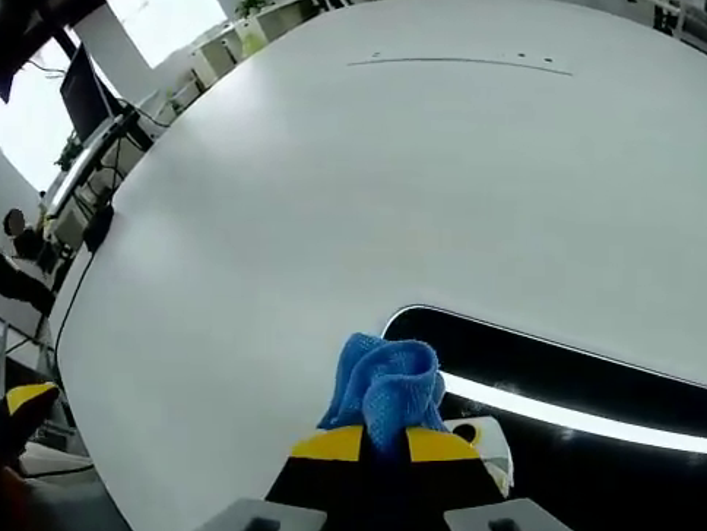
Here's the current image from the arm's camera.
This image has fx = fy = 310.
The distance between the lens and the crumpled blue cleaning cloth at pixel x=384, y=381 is 10 cm.
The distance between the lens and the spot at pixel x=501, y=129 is 22 cm.
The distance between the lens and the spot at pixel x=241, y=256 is 23 cm.
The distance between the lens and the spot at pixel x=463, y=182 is 20 cm.
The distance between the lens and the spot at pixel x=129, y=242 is 34 cm.
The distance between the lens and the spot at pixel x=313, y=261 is 20 cm.
